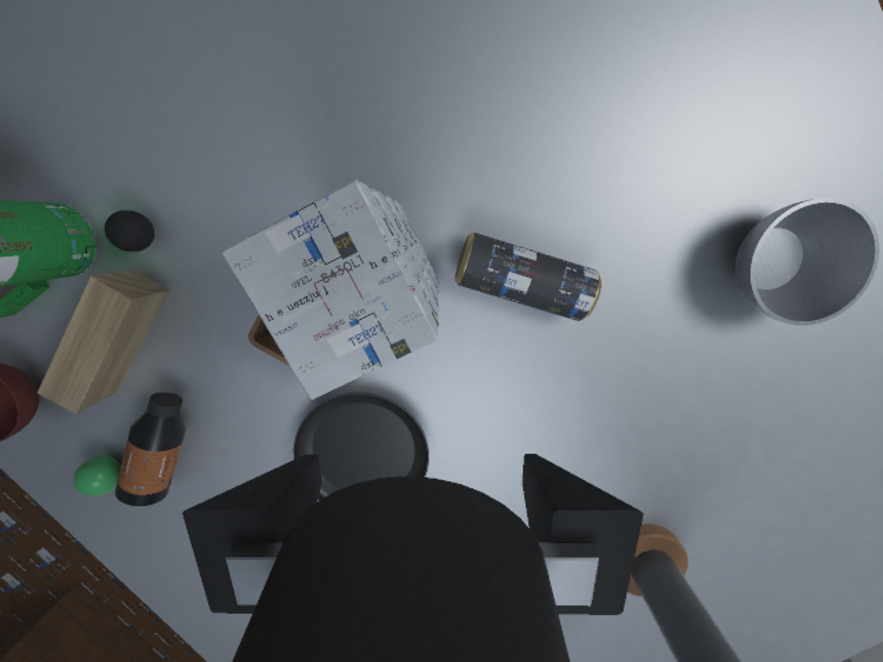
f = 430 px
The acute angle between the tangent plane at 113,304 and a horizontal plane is 0°.
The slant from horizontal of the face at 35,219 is 90°.
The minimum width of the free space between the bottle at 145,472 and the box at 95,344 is 39 millimetres.
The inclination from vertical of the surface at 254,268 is 90°.
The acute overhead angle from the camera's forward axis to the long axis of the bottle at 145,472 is 22°.
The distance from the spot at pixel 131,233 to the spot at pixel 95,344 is 109 millimetres.
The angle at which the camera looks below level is 76°.
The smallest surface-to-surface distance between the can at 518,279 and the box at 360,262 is 16 millimetres.
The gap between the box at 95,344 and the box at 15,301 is 65 millimetres.
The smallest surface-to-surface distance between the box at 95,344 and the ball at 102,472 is 73 millimetres.
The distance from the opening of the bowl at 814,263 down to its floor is 52 millimetres.
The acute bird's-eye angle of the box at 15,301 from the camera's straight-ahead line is 56°.
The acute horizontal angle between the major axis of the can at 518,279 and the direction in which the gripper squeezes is 17°.
